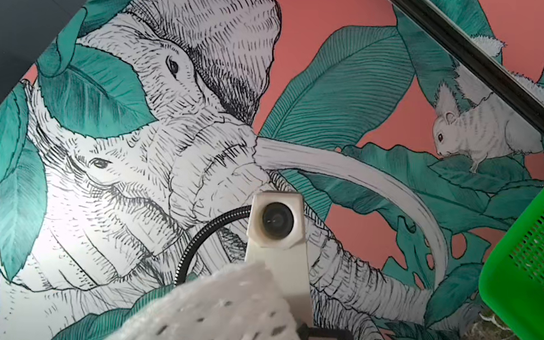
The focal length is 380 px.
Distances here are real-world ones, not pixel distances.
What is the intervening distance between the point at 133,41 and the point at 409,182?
0.587m

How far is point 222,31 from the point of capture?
0.727m

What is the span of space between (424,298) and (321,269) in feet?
0.675

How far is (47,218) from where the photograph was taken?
0.768 m

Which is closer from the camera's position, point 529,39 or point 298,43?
point 529,39

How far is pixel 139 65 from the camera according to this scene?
738 millimetres

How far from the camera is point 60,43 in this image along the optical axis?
74.4 centimetres

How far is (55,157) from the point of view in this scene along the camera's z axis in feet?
2.485

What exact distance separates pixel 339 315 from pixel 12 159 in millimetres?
674

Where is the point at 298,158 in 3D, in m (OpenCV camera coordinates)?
(0.056, -0.022, 0.728)

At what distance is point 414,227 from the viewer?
2.337 ft

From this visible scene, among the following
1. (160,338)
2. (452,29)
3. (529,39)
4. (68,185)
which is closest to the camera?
(160,338)

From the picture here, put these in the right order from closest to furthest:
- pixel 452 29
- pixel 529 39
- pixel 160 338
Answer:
pixel 160 338 < pixel 529 39 < pixel 452 29

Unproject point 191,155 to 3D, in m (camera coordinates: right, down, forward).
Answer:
(-0.149, -0.028, 0.741)

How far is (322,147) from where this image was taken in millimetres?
723

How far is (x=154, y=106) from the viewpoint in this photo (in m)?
0.740

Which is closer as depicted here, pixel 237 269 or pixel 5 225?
pixel 237 269

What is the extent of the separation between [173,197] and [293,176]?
23.1 cm

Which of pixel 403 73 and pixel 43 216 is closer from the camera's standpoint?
pixel 403 73

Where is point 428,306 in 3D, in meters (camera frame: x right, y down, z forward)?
(0.305, 0.244, 0.713)

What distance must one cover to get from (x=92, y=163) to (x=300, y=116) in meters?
0.401

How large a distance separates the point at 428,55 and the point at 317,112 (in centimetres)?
24.6

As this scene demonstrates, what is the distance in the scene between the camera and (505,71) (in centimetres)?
66.7
